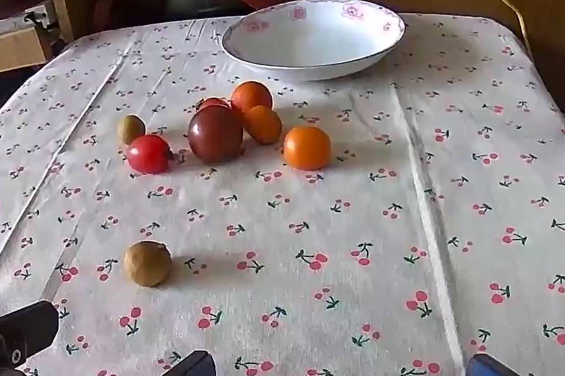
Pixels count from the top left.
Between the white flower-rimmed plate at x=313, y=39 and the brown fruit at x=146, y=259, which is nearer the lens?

The brown fruit

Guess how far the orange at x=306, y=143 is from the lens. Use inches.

11.5 inches

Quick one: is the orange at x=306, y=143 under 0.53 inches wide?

Nope

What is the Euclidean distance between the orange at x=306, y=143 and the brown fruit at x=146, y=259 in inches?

4.9 inches

